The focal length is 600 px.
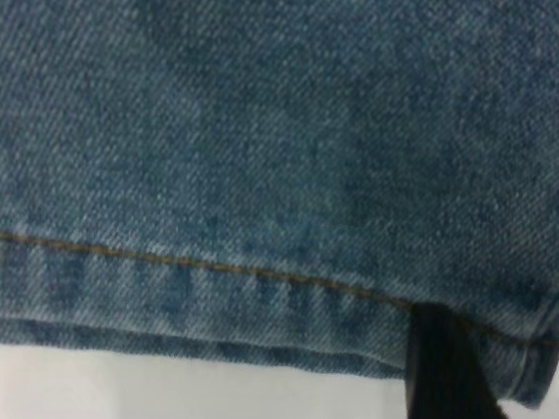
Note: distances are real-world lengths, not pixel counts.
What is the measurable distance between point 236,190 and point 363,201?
0.023 meters

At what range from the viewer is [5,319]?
11.4cm

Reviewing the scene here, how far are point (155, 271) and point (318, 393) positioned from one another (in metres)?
0.049

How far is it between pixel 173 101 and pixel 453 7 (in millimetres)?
46

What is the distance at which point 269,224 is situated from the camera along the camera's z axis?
0.108m

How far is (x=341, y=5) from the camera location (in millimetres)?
91

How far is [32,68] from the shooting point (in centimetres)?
9.6

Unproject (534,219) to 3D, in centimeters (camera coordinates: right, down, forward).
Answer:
(4.5, 0.2, 10.6)

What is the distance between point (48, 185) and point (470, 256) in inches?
2.98

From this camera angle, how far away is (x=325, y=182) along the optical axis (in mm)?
105

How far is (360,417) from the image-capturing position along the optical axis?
0.444ft

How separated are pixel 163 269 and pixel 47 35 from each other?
43mm

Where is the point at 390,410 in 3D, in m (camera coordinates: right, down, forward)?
(0.025, 0.046, 0.135)

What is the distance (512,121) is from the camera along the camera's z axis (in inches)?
3.86

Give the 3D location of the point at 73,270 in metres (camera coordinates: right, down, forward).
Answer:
(-0.036, 0.011, 0.108)

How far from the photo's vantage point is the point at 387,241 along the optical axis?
0.360 ft

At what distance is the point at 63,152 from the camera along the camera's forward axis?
10.2cm

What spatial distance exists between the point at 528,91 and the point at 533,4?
1.3 centimetres
